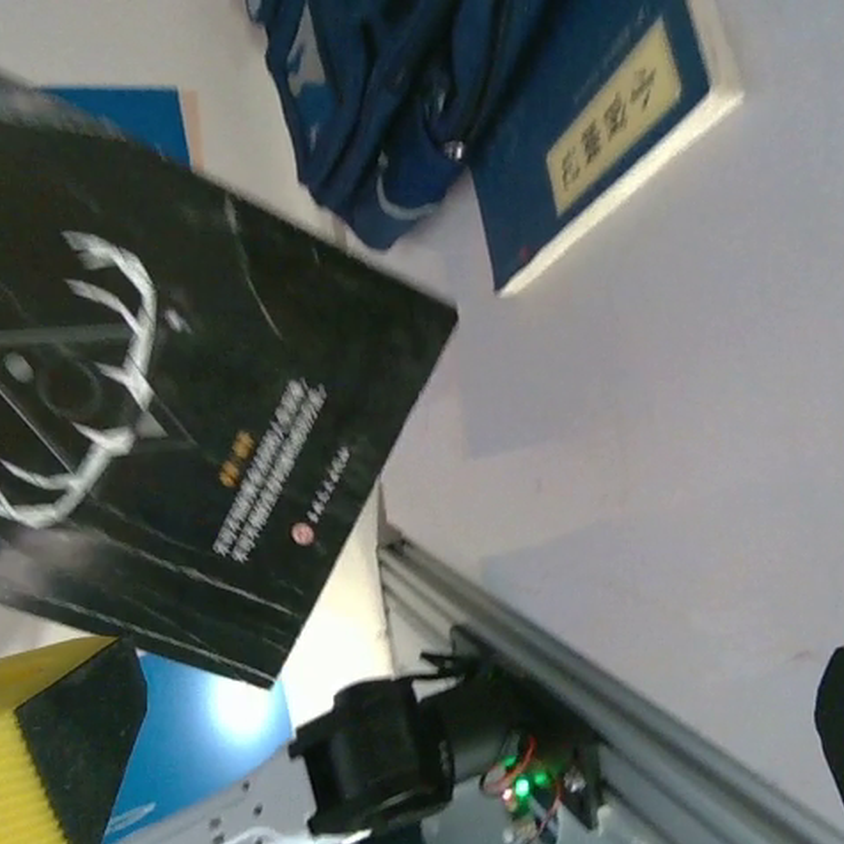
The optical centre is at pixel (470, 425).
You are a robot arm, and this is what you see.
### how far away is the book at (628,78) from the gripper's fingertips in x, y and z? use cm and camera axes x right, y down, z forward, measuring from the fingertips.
[6.1, -17.1, 18.0]

